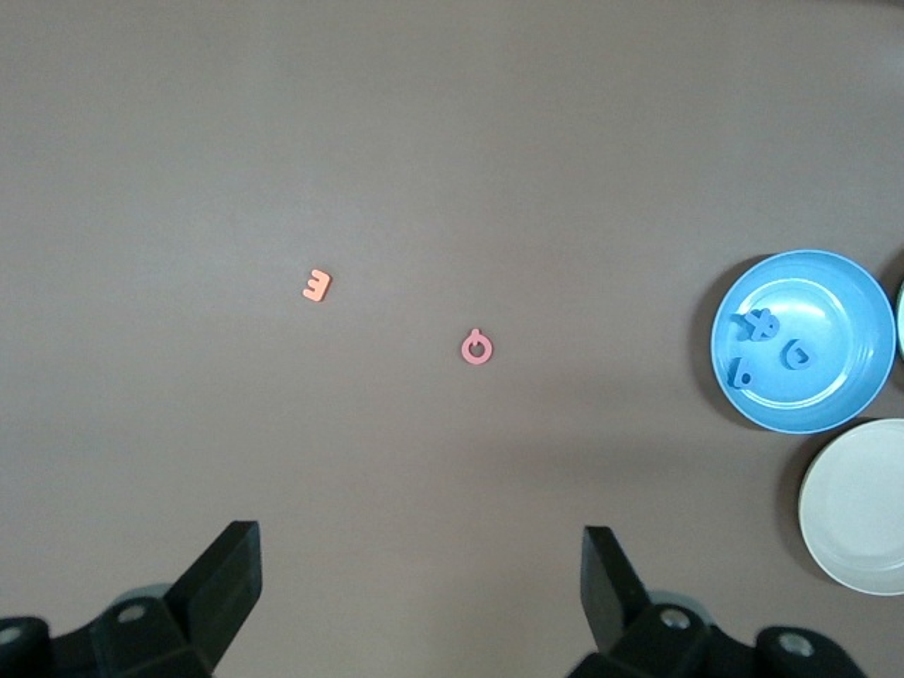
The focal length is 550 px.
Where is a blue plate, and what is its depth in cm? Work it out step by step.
Position in the image: (801, 349)
Edge pixels: (803, 250), (803, 432)
Apparent size = 432 − 250 = 182 px
True size ≈ 19.7 cm
Distance = focal length × true size ÷ apparent size = 550 × 19.7 ÷ 182 = 59.5 cm
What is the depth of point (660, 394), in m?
0.611
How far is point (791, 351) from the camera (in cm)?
60.0
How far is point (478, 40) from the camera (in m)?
0.588
